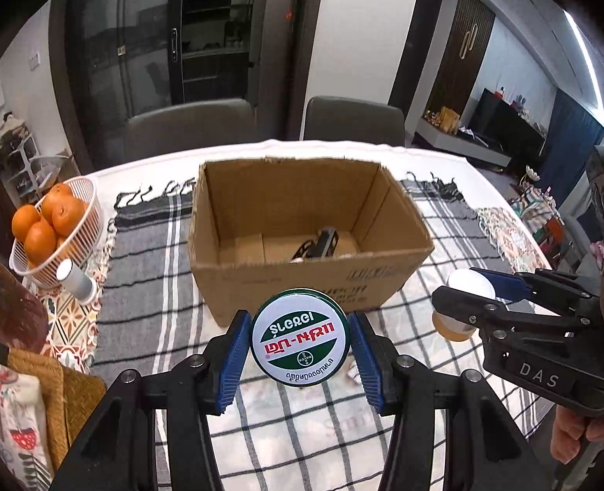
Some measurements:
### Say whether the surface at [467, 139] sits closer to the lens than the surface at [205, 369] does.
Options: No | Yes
No

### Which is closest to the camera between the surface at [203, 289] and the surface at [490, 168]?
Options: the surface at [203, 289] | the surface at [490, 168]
the surface at [203, 289]

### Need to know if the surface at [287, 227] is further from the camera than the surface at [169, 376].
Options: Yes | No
Yes

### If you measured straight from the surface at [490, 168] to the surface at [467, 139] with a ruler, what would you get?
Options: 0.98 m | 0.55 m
0.98 m

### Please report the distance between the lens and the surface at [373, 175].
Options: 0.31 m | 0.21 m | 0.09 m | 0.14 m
0.31 m

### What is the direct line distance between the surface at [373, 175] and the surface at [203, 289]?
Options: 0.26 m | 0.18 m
0.26 m

